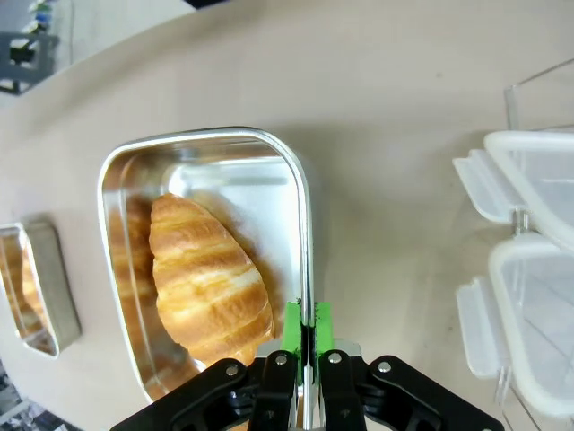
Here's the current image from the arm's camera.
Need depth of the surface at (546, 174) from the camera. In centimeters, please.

Approximately 20.5 centimeters.

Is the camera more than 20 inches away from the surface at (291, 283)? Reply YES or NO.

NO.

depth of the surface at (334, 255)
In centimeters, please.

Approximately 26.5 centimeters.

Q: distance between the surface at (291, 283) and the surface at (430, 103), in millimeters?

Approximately 172 millimeters.

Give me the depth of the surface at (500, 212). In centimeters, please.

Approximately 11.8 centimeters.

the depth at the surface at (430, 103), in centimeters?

Approximately 22.4 centimeters.

